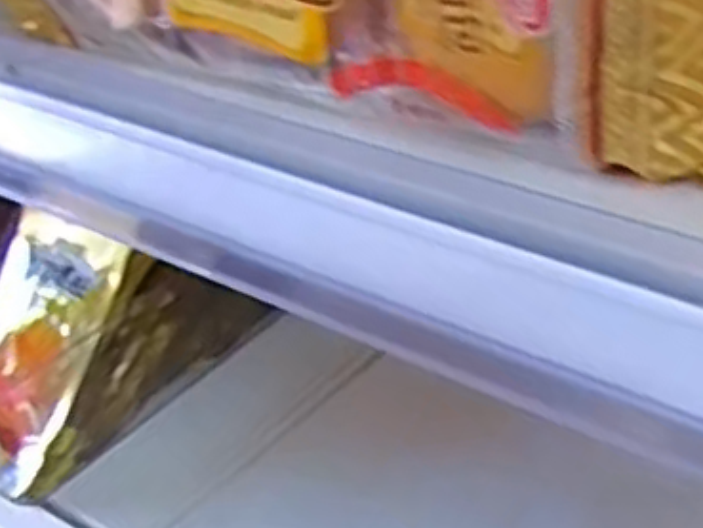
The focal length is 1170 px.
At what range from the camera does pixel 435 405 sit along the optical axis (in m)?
0.633

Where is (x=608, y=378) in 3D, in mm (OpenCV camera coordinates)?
(70, 31, 318)

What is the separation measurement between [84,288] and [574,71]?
0.385 meters

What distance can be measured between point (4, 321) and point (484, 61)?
1.343 feet

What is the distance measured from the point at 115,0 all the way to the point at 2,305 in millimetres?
289

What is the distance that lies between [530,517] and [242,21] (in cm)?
30.9

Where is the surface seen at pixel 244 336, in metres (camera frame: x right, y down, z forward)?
(-0.061, 0.041, 0.675)

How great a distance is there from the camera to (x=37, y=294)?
0.622 meters

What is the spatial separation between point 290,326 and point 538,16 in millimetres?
429

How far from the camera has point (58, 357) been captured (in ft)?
1.947

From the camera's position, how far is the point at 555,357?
0.323 meters

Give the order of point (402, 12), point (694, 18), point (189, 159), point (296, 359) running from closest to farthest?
point (694, 18), point (402, 12), point (189, 159), point (296, 359)

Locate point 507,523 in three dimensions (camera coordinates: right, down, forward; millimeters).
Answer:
(74, 121, 556)

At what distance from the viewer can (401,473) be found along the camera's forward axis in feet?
1.926

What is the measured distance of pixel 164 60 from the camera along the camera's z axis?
38.5 cm

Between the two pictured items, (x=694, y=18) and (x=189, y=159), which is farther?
(x=189, y=159)

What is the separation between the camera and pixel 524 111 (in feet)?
0.976

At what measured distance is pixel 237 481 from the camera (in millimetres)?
592

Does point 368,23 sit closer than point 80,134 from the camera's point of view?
Yes

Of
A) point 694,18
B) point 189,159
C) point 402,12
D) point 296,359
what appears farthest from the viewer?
point 296,359

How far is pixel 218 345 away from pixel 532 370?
0.367 metres

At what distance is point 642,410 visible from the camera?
0.313 m

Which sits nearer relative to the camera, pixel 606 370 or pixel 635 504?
pixel 606 370
